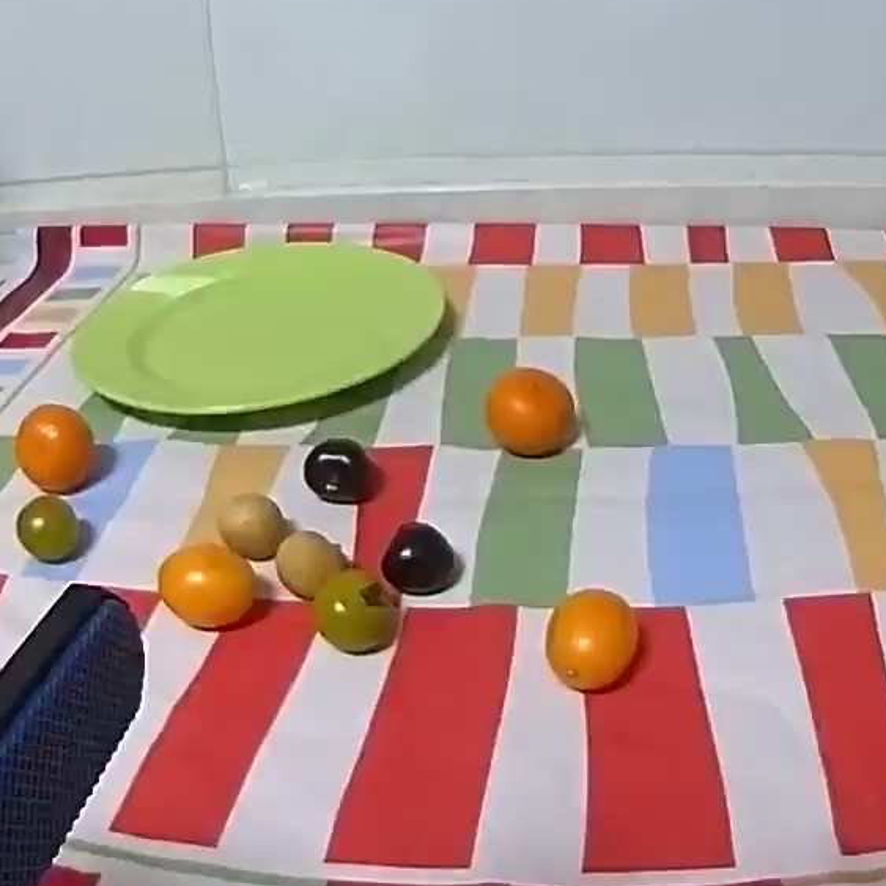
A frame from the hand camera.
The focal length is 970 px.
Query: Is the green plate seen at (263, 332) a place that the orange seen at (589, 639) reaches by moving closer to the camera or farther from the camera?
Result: farther
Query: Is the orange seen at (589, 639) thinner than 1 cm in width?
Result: no
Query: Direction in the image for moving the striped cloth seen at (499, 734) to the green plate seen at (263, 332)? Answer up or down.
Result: up
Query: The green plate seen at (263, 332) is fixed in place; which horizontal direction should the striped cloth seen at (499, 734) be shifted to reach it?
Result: left
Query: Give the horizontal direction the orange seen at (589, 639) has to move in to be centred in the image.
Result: left
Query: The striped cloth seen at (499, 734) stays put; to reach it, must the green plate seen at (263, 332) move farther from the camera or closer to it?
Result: closer
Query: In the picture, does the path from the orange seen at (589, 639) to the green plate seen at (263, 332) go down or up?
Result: up
